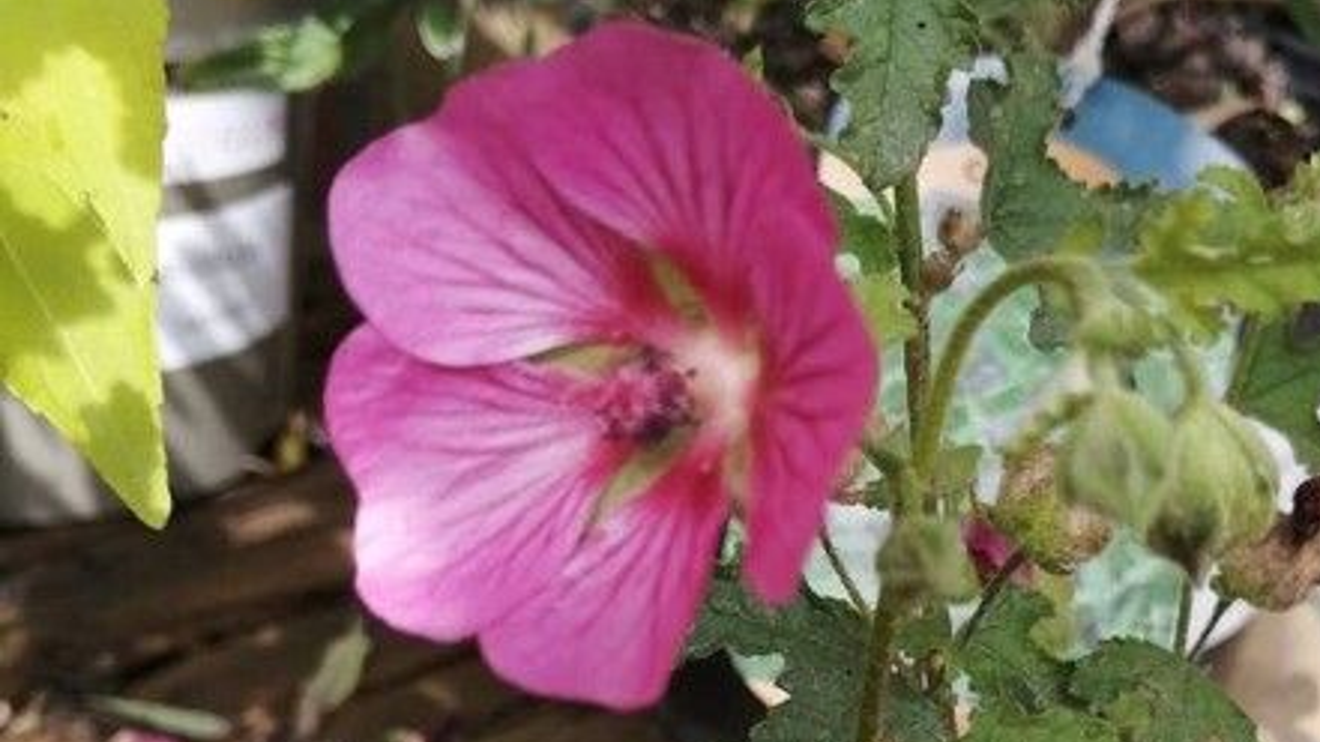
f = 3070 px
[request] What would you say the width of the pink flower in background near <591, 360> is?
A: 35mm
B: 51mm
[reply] B: 51mm
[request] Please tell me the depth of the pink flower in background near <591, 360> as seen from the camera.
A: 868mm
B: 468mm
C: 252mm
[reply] C: 252mm
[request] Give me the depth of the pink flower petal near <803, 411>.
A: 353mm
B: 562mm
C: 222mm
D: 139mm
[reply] C: 222mm
